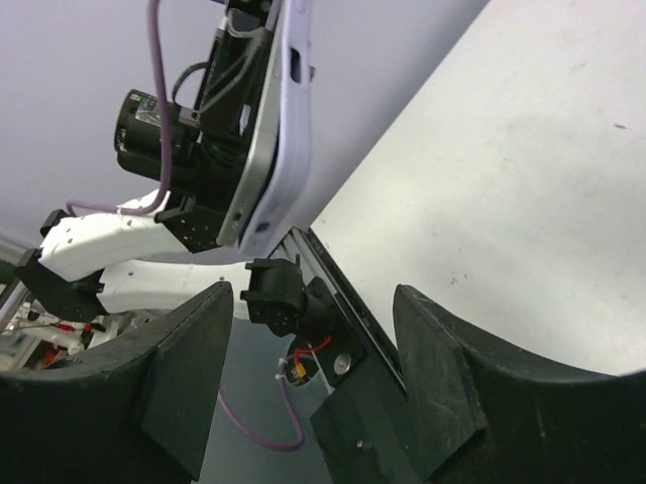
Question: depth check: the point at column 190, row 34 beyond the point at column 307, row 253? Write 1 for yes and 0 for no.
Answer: 0

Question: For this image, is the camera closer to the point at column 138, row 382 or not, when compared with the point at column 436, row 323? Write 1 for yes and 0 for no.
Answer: 1

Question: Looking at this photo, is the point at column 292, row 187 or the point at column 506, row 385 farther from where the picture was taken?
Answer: The point at column 292, row 187 is deeper.

